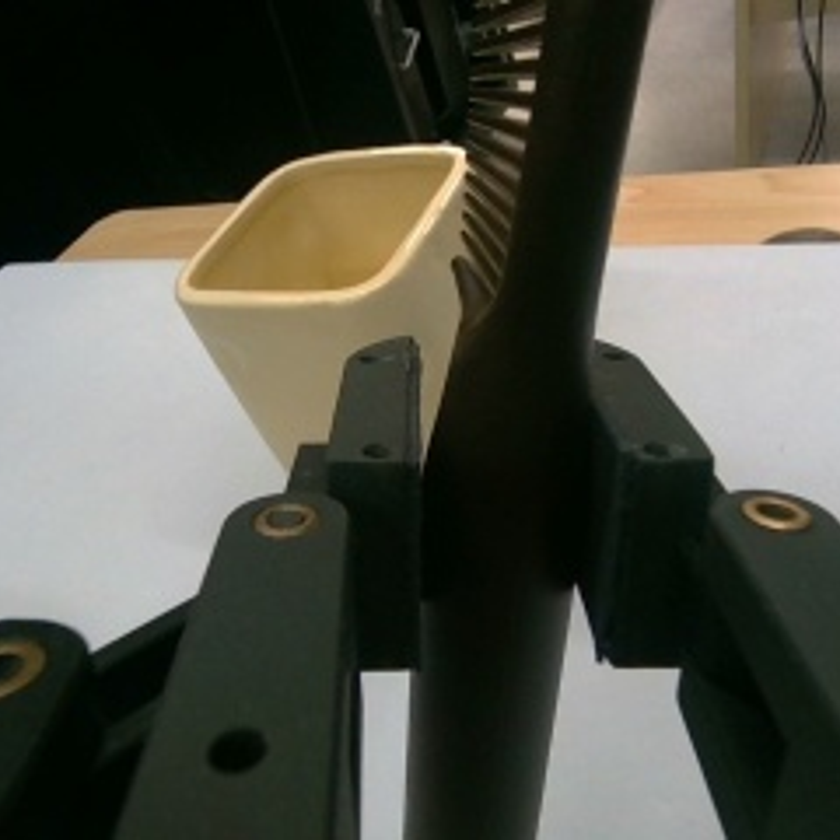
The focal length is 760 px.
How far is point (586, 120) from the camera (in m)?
0.07
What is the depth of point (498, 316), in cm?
8.4
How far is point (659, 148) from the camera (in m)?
1.76
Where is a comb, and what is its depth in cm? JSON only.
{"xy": [533, 316], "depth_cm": 8.2}
